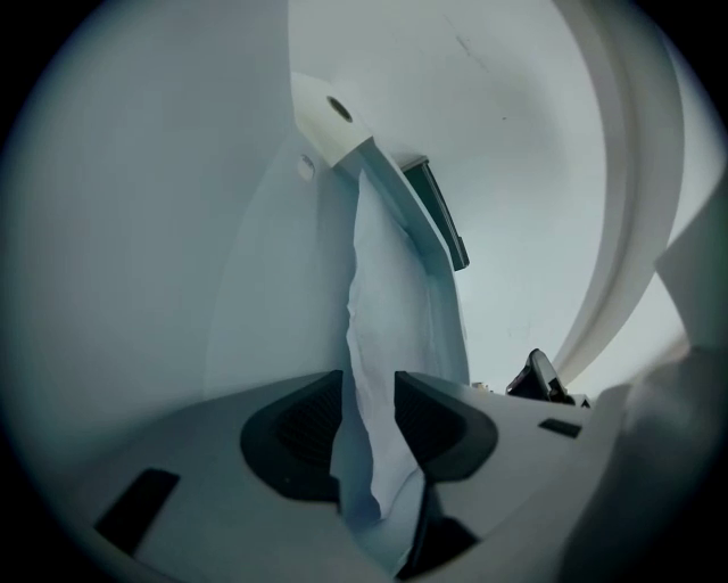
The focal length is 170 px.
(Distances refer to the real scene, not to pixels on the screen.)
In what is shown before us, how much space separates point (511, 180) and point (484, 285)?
0.363 metres

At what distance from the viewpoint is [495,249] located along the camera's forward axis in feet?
1.453

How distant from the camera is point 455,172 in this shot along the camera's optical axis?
1.082 ft

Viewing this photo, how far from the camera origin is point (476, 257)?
0.483 m

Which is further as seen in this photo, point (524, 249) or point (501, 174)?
point (524, 249)

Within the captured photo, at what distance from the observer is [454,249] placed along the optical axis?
334mm

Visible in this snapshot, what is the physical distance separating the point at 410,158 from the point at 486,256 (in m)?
0.364

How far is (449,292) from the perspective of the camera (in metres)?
0.225

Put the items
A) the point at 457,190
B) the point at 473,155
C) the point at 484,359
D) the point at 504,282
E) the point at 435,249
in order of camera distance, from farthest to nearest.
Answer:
1. the point at 484,359
2. the point at 504,282
3. the point at 457,190
4. the point at 473,155
5. the point at 435,249

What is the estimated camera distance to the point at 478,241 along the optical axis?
0.443 meters

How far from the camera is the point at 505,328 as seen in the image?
694 millimetres

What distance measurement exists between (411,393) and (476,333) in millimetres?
892

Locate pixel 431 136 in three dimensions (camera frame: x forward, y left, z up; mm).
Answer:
(285, -142, 339)

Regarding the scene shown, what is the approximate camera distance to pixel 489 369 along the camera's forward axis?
1083 millimetres

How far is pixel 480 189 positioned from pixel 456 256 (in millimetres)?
193

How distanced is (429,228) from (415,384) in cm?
19.1

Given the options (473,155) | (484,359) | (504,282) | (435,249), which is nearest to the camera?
(435,249)

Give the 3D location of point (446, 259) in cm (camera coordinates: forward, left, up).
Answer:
(23.7, -11.7, 4.8)

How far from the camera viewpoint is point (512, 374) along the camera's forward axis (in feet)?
3.567

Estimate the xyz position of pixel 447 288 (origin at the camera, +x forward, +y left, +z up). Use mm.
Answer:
(228, -113, 4)

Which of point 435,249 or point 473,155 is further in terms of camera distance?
point 473,155

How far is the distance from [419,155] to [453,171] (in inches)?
3.47
